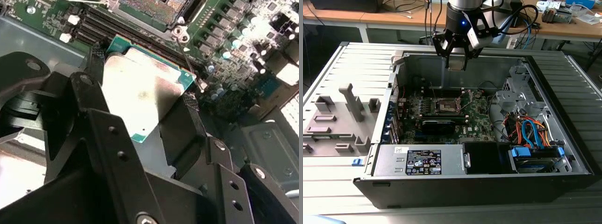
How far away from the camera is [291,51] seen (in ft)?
0.987

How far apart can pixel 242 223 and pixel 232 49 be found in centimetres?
25.1

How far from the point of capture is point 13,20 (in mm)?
272

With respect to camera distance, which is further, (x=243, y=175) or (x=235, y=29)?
(x=235, y=29)

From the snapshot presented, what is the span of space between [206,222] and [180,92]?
83 mm

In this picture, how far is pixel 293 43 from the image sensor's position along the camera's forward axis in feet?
0.987

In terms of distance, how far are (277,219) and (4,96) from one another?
0.099m

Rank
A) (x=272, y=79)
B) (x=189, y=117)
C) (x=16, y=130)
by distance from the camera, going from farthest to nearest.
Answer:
(x=272, y=79) > (x=189, y=117) > (x=16, y=130)

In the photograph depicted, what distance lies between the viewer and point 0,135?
0.329 ft

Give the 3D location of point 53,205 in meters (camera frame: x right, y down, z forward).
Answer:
(-0.022, 0.022, 0.066)

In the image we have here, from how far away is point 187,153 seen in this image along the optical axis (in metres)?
0.134

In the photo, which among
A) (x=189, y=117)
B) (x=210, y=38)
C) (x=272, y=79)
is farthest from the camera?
(x=272, y=79)

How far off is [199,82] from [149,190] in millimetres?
249

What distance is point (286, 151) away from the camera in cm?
27.5

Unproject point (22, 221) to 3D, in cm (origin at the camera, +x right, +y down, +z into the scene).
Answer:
(-2.6, 2.3, 5.9)

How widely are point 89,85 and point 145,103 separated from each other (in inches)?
1.94

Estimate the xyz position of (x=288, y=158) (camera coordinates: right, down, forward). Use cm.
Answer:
(11.9, 4.0, 26.7)

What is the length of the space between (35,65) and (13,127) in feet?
0.082

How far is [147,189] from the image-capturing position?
0.074 meters

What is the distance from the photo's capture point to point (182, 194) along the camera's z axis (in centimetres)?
9.2

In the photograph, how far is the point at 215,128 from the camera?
1.095ft

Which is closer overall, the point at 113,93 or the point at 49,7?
the point at 113,93

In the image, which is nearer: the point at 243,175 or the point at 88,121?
the point at 88,121
